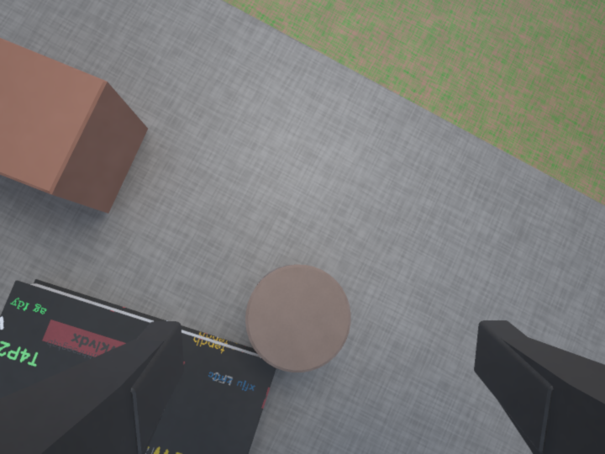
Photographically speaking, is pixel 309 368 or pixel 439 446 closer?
pixel 309 368

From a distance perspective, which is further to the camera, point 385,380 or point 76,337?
point 385,380

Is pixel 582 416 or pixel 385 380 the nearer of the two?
pixel 582 416

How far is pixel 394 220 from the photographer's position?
0.724 ft

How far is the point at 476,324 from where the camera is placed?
0.717ft

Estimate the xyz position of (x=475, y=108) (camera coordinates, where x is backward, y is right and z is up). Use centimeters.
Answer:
(-101.6, 47.2, 32.3)

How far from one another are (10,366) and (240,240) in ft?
0.409

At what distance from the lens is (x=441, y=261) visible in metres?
0.221

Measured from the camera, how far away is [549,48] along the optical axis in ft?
3.468

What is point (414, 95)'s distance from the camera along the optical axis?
1003mm

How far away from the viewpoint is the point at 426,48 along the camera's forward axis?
1.021m

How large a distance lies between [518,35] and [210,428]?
1.264 metres

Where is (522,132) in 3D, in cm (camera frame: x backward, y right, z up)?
(-102.1, 60.4, 26.0)

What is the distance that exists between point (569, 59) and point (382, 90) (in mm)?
1162

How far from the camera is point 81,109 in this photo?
0.507 feet

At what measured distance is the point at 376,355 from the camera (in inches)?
8.32

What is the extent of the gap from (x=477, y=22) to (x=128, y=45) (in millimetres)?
1122
